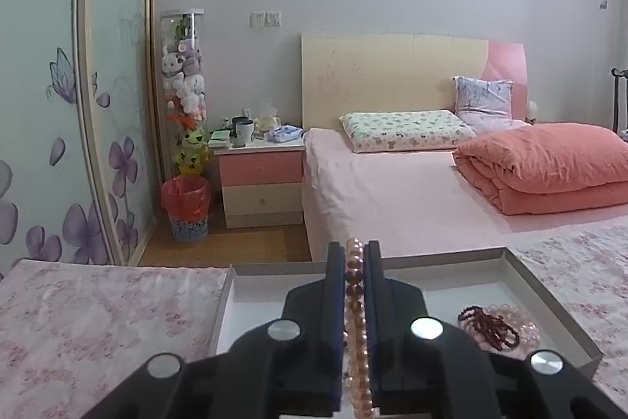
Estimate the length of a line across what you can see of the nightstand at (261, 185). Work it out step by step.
Actual span ~ 47.2 cm
Opposite edges: (258, 139), (264, 226)
Apparent span = sqrt((264 - 258)**2 + (226 - 139)**2) = 87 px
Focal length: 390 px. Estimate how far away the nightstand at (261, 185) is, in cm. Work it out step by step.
Depth = focal length * actual span / apparent span = 390 * 47.2 / 87 = 211.6 cm
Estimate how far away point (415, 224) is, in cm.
123.3
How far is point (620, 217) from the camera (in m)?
1.214
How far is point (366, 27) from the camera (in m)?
2.226
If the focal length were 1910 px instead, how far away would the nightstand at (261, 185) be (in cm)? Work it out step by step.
Depth = focal length * actual span / apparent span = 1910 * 47.2 / 87 = 1036.2 cm
